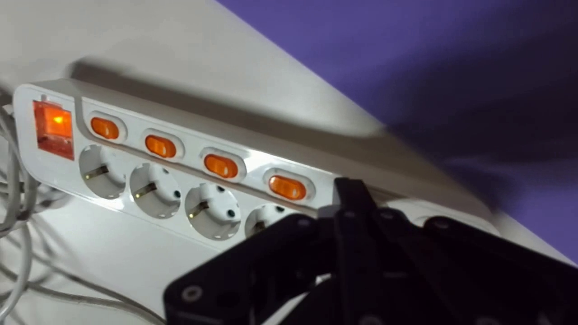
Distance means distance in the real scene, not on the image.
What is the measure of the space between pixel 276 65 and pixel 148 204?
130 millimetres

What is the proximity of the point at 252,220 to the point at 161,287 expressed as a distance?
15.3 centimetres

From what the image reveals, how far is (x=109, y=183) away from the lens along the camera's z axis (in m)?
0.25

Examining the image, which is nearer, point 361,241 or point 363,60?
point 361,241

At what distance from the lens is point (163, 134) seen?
0.673 ft

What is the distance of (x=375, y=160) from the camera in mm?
204

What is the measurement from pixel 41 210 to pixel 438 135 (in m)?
0.36

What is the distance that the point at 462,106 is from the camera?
0.18m

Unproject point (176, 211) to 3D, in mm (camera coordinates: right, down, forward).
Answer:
(-76, 32, 219)

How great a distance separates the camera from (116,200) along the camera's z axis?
231mm

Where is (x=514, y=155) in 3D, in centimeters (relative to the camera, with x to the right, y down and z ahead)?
(12.1, -0.5, 18.0)

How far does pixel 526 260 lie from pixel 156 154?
194 millimetres

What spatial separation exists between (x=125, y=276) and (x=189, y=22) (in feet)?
0.80

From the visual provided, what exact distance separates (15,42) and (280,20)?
0.23m

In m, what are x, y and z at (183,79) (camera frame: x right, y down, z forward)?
(-0.074, -0.059, 0.230)

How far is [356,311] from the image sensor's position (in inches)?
2.83

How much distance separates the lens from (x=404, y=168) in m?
0.20

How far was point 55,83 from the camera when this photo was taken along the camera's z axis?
0.772 ft

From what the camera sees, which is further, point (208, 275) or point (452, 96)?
point (452, 96)

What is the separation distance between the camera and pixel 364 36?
18.4cm

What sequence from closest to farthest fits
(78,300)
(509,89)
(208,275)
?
(208,275), (509,89), (78,300)

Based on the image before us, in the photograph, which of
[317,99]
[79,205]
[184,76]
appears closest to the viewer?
[317,99]
